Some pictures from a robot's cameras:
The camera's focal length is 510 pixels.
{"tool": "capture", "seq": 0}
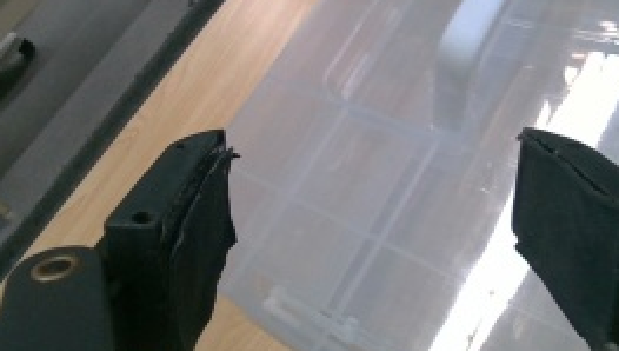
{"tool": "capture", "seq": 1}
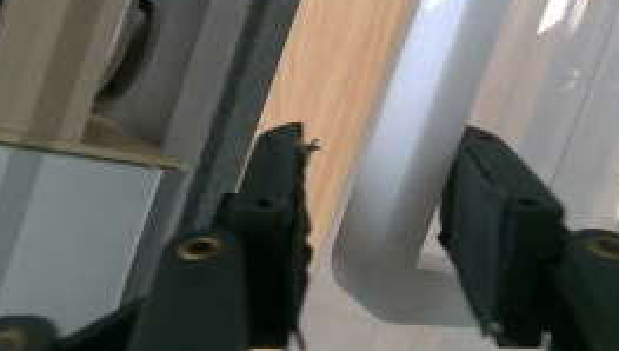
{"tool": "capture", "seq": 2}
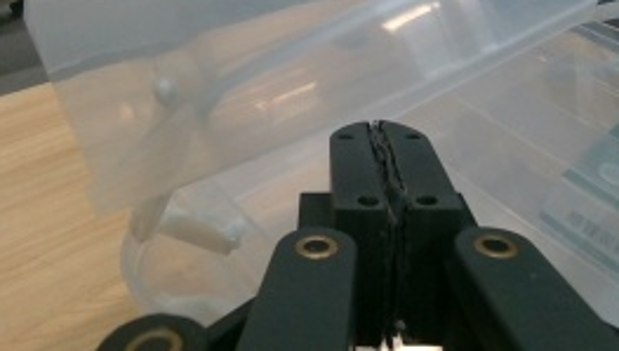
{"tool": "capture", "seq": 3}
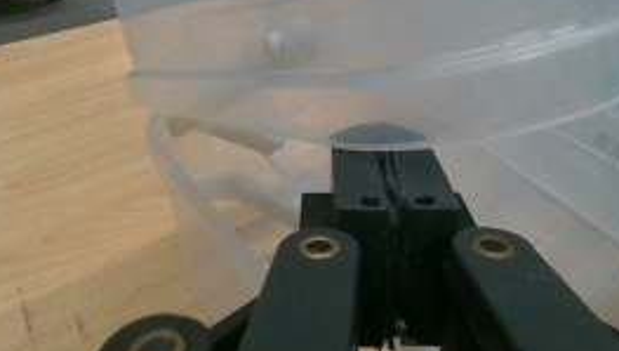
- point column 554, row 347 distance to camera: 0.06 m
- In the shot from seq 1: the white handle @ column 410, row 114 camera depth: 0.09 m
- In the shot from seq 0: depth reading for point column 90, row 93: 1.56 m
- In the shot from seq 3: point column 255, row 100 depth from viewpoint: 0.13 m
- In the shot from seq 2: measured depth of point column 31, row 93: 0.44 m
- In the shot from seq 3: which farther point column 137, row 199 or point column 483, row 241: Point column 137, row 199
